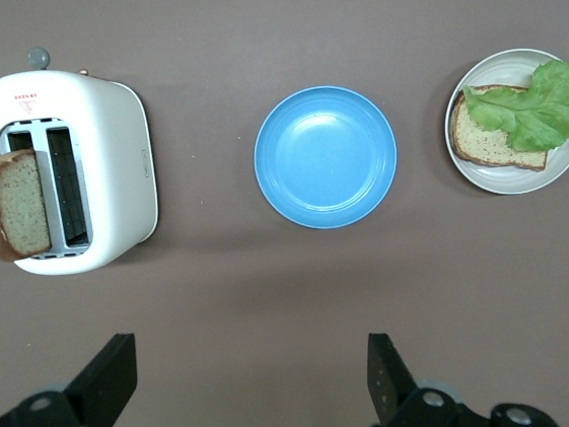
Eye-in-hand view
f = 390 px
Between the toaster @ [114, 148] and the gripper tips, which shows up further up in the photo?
The toaster @ [114, 148].
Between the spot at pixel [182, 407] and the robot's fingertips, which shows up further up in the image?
The robot's fingertips.
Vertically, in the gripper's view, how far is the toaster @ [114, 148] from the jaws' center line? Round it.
9 cm up.
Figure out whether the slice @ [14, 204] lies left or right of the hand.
Left.
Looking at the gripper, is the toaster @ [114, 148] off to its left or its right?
Left.
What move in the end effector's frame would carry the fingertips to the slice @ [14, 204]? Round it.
25 cm left / 3 cm up / 22 cm forward.
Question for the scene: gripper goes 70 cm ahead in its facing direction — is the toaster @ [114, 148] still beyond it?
No.
